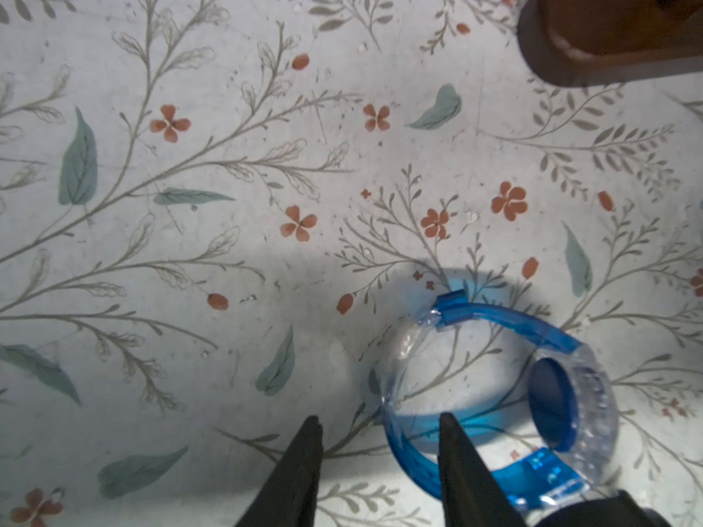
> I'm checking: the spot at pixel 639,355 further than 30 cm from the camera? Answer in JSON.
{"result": false}
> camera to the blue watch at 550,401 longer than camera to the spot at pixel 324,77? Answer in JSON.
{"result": false}
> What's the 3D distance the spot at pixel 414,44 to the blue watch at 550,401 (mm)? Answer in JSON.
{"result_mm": 144}
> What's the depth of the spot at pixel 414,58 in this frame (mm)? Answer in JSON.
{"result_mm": 128}
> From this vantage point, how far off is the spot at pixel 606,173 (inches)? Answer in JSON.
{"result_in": 5.0}
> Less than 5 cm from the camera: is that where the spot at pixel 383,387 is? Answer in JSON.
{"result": false}
